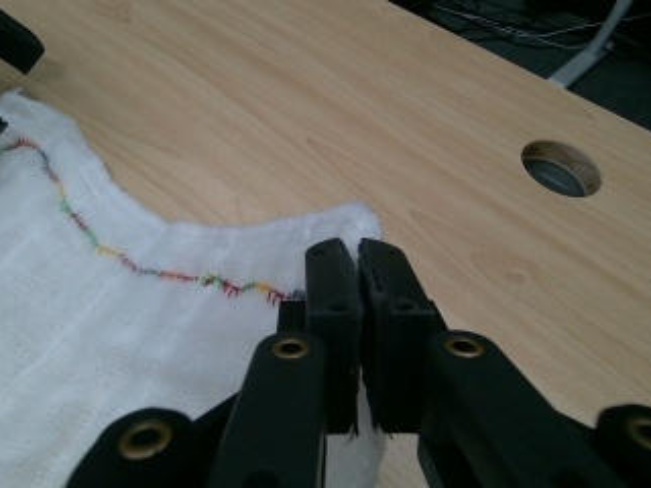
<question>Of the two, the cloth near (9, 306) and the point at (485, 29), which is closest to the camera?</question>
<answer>The cloth near (9, 306).</answer>
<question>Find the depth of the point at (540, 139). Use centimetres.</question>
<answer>Approximately 29.1 centimetres.</answer>
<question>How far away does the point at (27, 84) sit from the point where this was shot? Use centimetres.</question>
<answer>Approximately 26.4 centimetres.</answer>
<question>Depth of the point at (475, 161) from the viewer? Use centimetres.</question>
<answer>Approximately 27.1 centimetres.</answer>
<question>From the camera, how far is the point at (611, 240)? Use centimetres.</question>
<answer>Approximately 24.6 centimetres.</answer>
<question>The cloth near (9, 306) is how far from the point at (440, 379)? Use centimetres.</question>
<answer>Approximately 18.7 centimetres.</answer>
